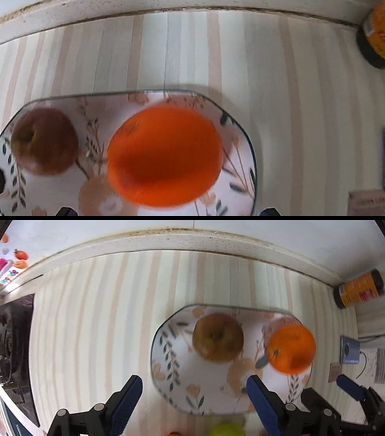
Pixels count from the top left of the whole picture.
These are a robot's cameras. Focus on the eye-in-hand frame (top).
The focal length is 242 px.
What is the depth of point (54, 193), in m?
0.230
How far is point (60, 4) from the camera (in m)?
0.228
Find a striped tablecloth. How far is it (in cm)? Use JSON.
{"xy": [305, 114], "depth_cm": 20.9}
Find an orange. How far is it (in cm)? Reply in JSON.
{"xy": [164, 154], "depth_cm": 14.7}
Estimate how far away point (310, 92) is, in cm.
21.1
